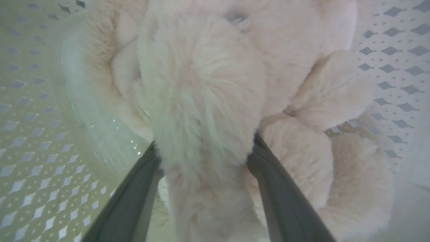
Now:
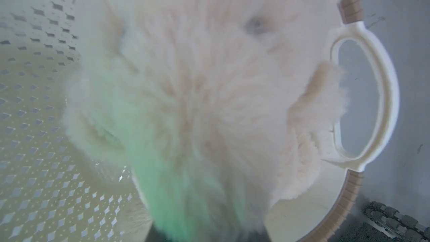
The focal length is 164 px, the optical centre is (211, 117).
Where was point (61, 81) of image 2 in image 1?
[60, 39]
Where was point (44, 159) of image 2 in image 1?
[41, 149]
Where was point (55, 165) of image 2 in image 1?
[58, 155]
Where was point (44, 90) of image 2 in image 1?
[35, 52]
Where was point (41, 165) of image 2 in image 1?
[38, 157]
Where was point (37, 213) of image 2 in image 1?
[34, 224]
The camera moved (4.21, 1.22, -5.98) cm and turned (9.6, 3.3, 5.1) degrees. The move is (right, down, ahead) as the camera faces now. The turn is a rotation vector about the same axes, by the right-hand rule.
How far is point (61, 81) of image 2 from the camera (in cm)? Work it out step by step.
Same point in image 1: (60, 39)
Lens distortion: too large to triangulate
Depth ≈ 19.1 cm
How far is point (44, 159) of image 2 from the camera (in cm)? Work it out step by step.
Same point in image 1: (41, 149)
Lens distortion: too large to triangulate
Depth ≈ 17.2 cm
